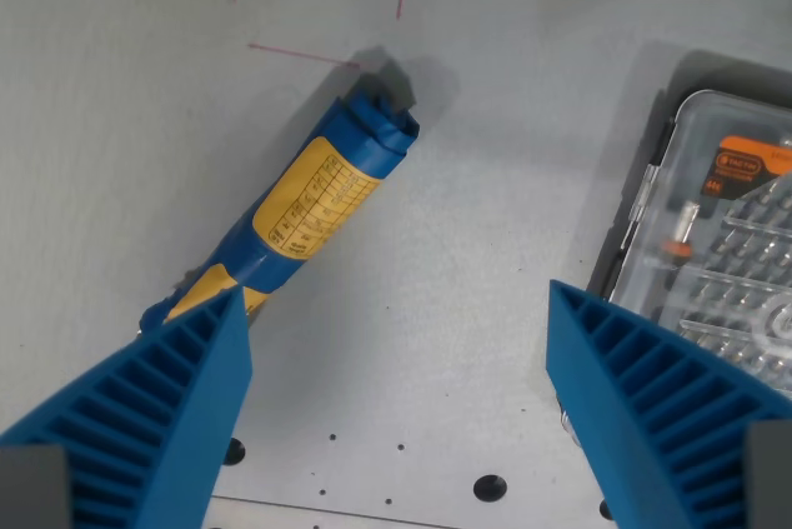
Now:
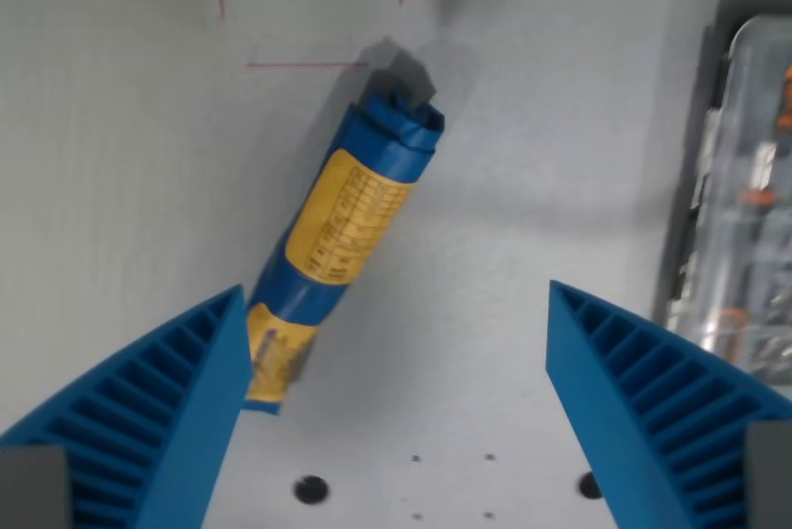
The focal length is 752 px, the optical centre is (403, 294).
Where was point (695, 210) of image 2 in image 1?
[623, 251]
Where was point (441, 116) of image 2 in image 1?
[416, 125]
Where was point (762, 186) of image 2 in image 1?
[683, 241]
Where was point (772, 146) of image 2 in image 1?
[696, 206]
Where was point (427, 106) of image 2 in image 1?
[406, 114]
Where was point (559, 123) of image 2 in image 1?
[518, 152]
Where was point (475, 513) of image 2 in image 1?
[377, 498]
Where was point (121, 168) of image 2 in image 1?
[108, 113]
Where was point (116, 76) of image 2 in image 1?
[121, 27]
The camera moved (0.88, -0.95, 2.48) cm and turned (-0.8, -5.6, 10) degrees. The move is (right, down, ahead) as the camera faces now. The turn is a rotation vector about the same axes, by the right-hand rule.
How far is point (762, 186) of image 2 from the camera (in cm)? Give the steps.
Match in image 1: (683, 241)
Lens distortion: small
Corrected for the turn = (683, 241) rotated by (0.8, 5.6, -10) degrees = (755, 172)
Disparity in y = 172 − 186 = -14 px
Pixels from centre = 172 − 294 = -122 px
Depth = (focal length × move down − pixels from centre × move ahead) / disparity = (752 × (-0.95) − (-122) × 2.48) / (-14) = (-714.4 − (-302.56)) / (-14) = -411.84 / (-14) = 29.4 cm
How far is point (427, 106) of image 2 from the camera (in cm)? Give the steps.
Match in image 1: (406, 114)
Lens distortion: small
Corrected for the turn = (406, 114) rotated by (0.8, 5.6, -10) degrees = (447, 98)
Disparity in x = 447 − 427 = 20 px
Pixels from centre = 447 − 403 = 44 px
Depth = (focal length × move right − pixels from centre × move ahead) / disparity = (752 × 0.88 − 44 × 2.48) / 20 = (661.76 − 109.12) / 20 = 552.64 / 20 = 27.6 cm
